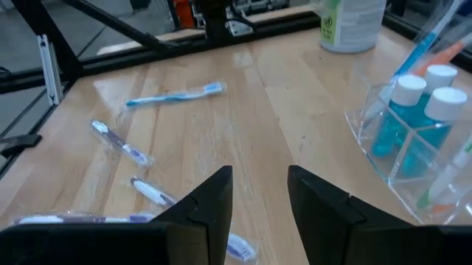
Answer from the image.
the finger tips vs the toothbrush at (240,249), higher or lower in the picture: higher
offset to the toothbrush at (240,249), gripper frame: 0.8 centimeters to the left, 11.5 centimeters down and 6.5 centimeters forward
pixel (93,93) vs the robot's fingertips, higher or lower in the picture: higher
